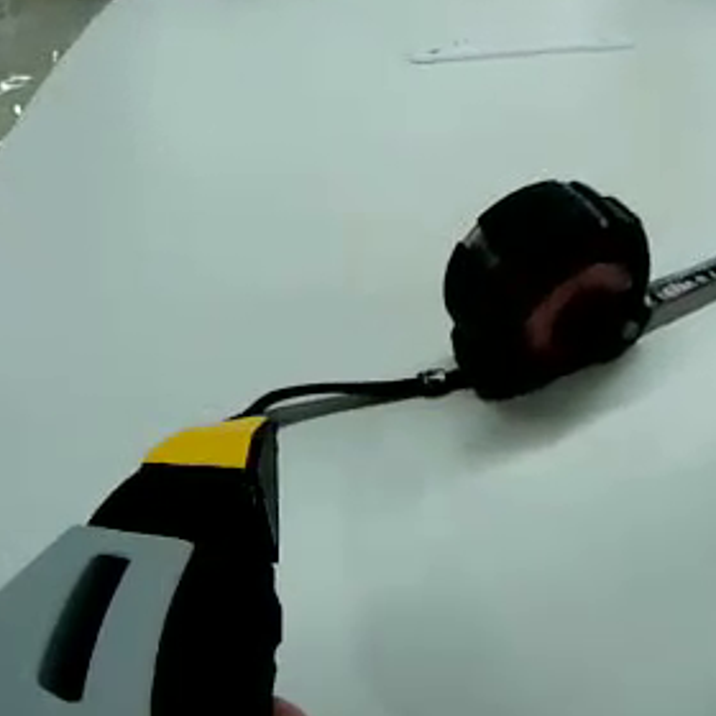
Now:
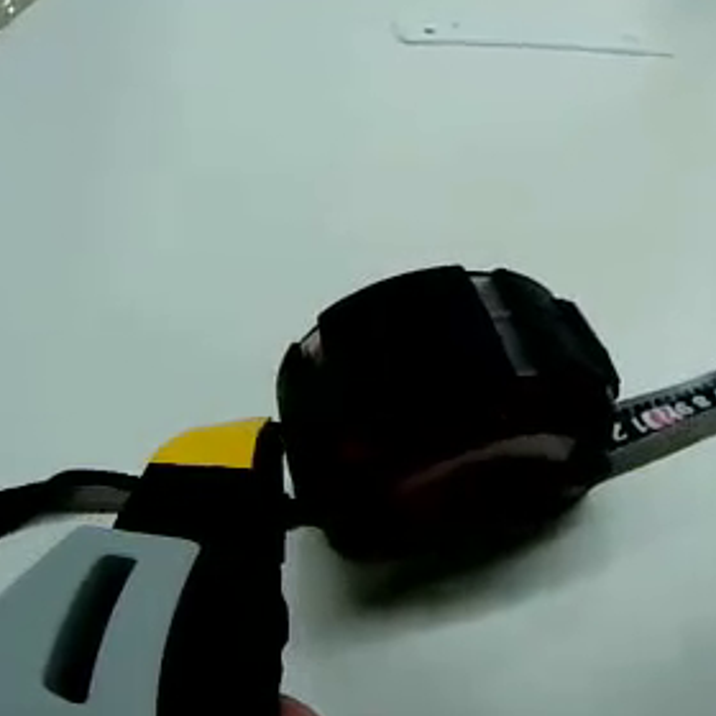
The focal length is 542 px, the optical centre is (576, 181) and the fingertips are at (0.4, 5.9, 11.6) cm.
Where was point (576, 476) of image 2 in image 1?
[633, 312]
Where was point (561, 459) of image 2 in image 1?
[621, 293]
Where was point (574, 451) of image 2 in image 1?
[632, 288]
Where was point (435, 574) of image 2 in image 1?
[535, 412]
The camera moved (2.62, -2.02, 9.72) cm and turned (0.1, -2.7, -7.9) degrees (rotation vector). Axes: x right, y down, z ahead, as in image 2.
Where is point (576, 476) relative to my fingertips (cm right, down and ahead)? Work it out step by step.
In image 1: (633, 312)
Lens distortion: too large to triangulate
Estimated depth: about 13.7 cm
Right of the camera: about 0.0 cm
Down from the camera: about 8.4 cm
Offset = (right, down, depth) - fingertips = (0.0, 8.4, 13.7) - (0.4, 5.9, 11.6) = (-0.4, 2.5, 2.1) cm
Would the fingertips close on that exact spot? no
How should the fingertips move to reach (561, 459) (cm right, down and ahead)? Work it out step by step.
In image 1: (621, 293)
Lens distortion: too large to triangulate
Estimated depth: about 12.2 cm
Right of the camera: about -0.4 cm
Down from the camera: about 6.9 cm
Offset = (right, down, depth) - fingertips = (-0.4, 6.9, 12.2) - (0.4, 5.9, 11.6) = (-0.8, 1.0, 0.6) cm
Would the fingertips close on that exact spot? maybe
